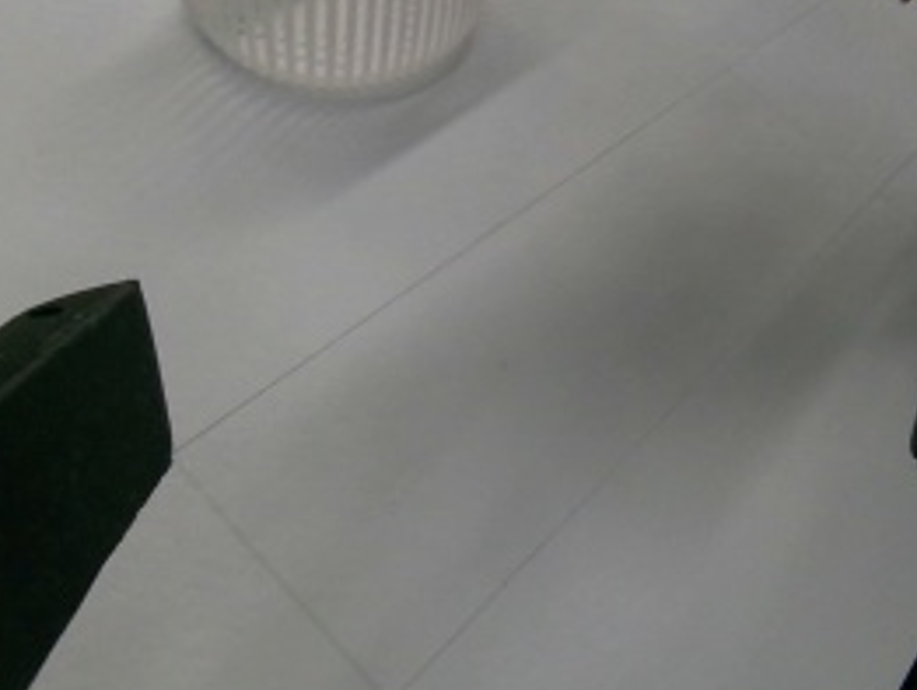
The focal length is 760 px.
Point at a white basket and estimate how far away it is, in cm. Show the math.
Pixel: (337, 22)
Edges: (197, 26), (470, 26)
Size in the image = 470 - 197 = 273 px
Actual size ~ 10.4 cm
Depth = focal length * actual size / size in the image = 760 * 10.4 / 273 = 29.0 cm
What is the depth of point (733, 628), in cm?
23.1
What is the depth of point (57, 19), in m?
0.284
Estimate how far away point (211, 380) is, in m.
0.230
